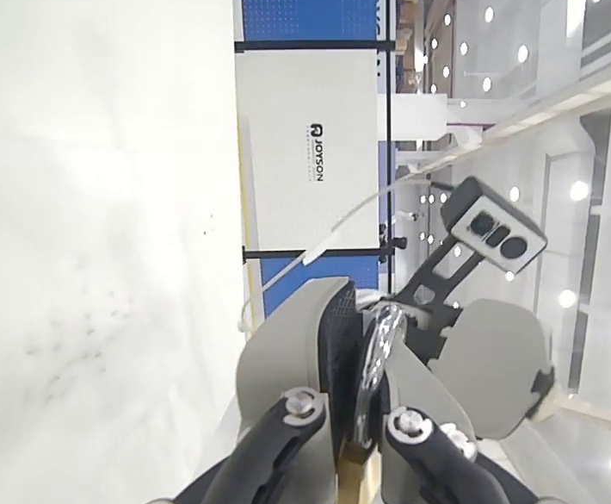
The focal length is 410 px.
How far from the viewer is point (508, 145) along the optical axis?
21.222 ft

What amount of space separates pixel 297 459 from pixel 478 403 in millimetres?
157

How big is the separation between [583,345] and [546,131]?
295.8 cm

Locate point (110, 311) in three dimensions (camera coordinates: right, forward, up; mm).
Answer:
(-138, 309, -43)

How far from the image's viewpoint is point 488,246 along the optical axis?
0.27 metres

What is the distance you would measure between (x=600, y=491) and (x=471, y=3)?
7.74 m

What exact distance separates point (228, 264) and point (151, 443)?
31.2 cm

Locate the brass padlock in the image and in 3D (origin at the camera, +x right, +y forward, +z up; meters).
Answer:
(355, 489), at (0.016, 0.126, -0.079)

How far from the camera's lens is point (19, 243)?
23.1 centimetres

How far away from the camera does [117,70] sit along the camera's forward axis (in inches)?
13.38

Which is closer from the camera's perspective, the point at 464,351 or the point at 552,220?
the point at 464,351

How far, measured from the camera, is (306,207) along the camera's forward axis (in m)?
2.52

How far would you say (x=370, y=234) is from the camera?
2578 mm

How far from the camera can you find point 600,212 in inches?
181.15

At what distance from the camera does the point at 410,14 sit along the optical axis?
803.0cm

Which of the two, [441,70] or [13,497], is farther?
[441,70]

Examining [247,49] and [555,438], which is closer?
[247,49]

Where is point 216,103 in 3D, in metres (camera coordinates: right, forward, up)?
(-0.113, 0.585, 0.189)
